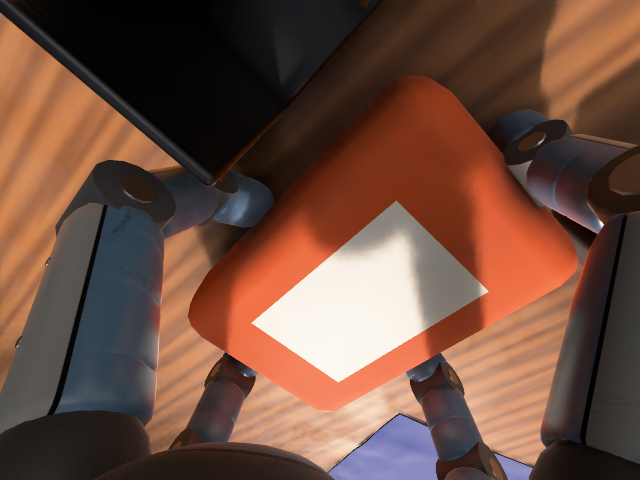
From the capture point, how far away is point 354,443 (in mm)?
275

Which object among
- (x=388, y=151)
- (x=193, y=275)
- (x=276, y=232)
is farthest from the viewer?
(x=193, y=275)

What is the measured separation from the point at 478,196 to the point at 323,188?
1.96 inches

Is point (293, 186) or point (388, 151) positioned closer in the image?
point (388, 151)

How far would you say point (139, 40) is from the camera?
0.08 m

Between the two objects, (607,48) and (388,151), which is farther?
(607,48)

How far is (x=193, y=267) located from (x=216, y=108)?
0.12m

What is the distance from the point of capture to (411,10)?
124 millimetres

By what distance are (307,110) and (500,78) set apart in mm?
79

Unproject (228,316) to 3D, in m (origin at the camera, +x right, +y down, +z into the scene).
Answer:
(-0.039, 0.033, 0.141)

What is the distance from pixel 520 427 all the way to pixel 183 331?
254mm

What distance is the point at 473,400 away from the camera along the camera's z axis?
0.770 feet

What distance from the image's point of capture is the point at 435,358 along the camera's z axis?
17.1 cm

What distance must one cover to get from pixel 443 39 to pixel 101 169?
126 millimetres

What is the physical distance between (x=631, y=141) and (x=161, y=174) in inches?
7.31

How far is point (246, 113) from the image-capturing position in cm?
10.4

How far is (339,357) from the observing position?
14.9 cm

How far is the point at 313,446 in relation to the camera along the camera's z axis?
28.2cm

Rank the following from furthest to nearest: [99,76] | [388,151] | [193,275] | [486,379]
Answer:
[486,379]
[193,275]
[388,151]
[99,76]

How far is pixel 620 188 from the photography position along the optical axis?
0.222 ft

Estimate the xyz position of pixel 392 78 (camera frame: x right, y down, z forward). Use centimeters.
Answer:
(3.0, -6.6, 13.6)

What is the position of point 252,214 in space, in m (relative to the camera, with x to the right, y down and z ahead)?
(-0.029, -0.011, 0.141)

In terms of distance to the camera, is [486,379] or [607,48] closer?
[607,48]
